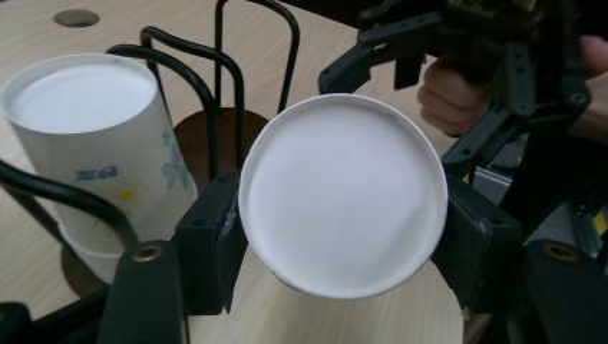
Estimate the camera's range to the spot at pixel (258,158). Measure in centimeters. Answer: approx. 8.2 cm
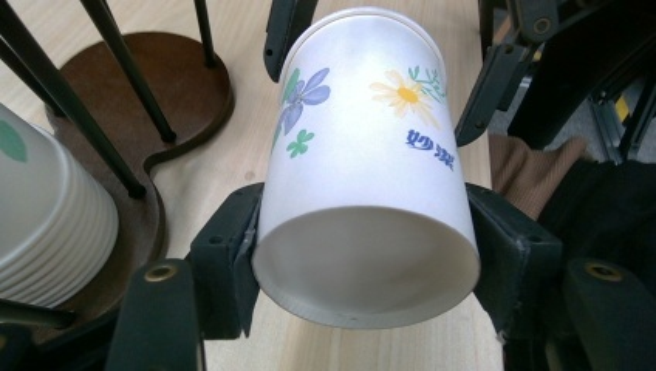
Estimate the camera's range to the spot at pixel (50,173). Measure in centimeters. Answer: approx. 11.9 cm
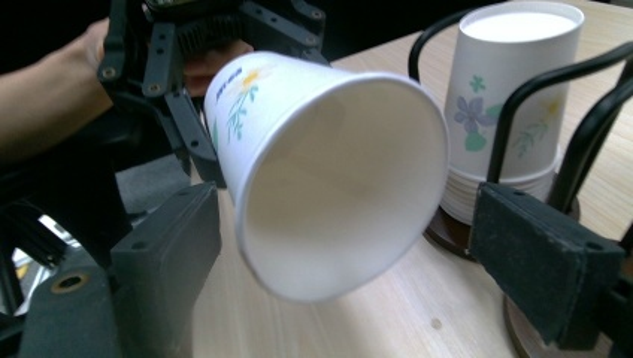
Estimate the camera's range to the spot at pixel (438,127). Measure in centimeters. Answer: approx. 9.2 cm
